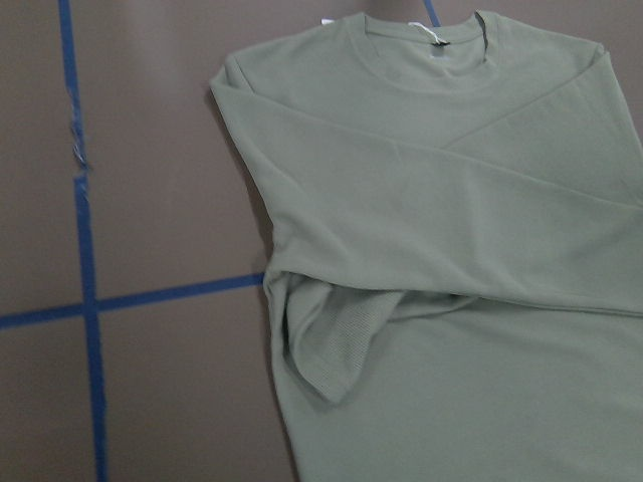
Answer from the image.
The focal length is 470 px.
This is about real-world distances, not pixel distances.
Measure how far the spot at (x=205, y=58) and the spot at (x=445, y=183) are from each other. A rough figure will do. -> 27 centimetres
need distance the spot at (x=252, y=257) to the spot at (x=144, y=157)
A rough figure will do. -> 13 centimetres
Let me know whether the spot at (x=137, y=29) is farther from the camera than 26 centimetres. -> Yes
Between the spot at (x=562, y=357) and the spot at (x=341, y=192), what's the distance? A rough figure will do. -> 26 centimetres
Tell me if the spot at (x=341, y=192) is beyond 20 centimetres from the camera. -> Yes
